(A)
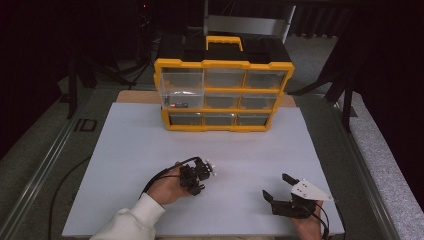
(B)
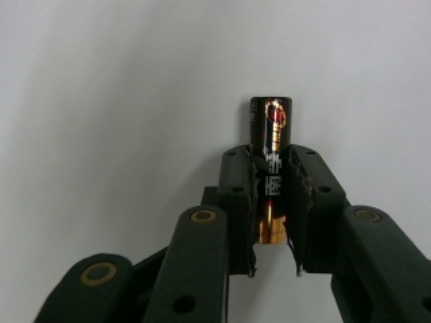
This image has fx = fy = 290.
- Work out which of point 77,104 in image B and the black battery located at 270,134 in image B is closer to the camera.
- It looks like the black battery located at 270,134 in image B is nearer.
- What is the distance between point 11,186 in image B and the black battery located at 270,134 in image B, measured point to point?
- That's roughly 10.1 cm.
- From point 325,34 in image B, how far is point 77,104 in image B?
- It's about 9.2 cm.
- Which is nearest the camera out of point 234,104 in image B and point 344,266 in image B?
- Closer: point 344,266 in image B
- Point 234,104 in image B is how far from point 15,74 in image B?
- roughly 7.9 cm
